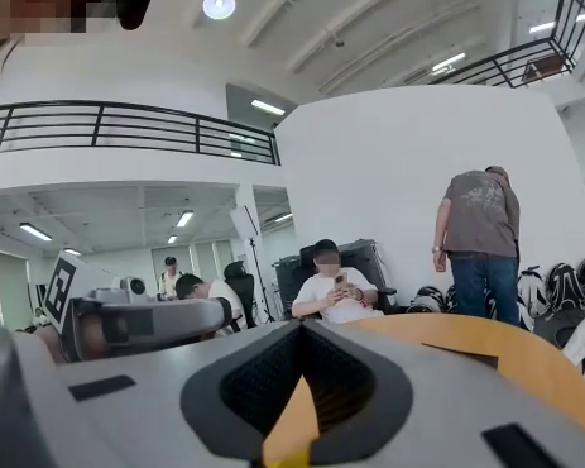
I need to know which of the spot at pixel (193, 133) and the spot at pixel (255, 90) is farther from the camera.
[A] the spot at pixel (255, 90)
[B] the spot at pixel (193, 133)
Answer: [A] the spot at pixel (255, 90)
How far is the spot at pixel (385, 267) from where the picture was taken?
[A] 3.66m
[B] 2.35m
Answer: [B] 2.35m
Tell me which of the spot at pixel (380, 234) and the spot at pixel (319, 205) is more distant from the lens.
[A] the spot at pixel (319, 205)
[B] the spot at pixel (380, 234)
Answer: [A] the spot at pixel (319, 205)
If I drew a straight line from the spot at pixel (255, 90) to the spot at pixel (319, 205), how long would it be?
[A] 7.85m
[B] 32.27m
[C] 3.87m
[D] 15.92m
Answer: [C] 3.87m
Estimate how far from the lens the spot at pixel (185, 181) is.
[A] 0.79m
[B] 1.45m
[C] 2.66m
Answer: [C] 2.66m
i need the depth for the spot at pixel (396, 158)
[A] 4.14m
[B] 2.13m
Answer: [B] 2.13m
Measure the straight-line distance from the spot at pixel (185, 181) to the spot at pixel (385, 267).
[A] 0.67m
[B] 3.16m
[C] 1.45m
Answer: [B] 3.16m
